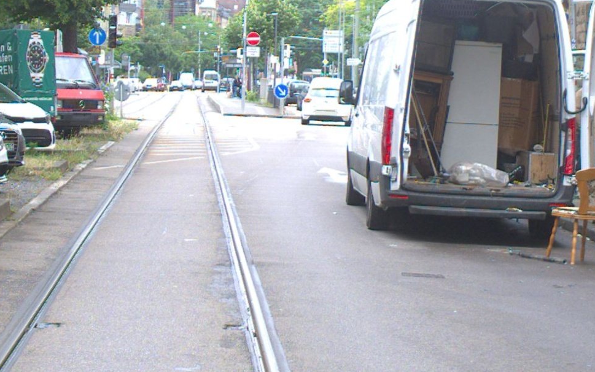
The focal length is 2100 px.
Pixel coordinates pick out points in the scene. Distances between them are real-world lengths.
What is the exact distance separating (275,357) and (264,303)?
2710 mm

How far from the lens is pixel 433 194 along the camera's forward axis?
20857 millimetres

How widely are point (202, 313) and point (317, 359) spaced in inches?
89.0

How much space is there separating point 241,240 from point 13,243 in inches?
93.0

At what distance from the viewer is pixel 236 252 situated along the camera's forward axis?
18.9m

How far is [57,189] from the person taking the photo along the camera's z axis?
26997mm

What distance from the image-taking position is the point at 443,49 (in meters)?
22.4

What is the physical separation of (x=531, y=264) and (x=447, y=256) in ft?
3.07

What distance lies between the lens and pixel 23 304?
14.2m

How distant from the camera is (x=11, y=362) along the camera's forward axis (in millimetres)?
11514

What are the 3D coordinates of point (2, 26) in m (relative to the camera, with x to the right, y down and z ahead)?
(-5.73, -3.08, 40.60)

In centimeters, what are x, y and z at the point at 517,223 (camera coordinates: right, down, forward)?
(218, 36, 2100)

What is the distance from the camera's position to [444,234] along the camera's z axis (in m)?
22.0

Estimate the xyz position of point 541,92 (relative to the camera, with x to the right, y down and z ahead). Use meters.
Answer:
(2.61, -1.00, 22.59)

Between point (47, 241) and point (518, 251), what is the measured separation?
4674 millimetres

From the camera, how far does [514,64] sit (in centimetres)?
2248

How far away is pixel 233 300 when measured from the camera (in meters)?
14.8
